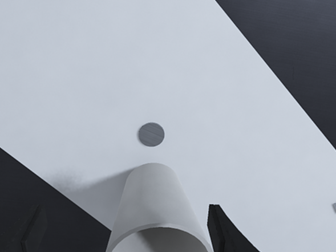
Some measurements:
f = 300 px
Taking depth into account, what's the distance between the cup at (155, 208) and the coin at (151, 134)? 7.6 centimetres
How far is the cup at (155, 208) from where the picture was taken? 19.2 centimetres
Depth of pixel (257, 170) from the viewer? 27.8 centimetres
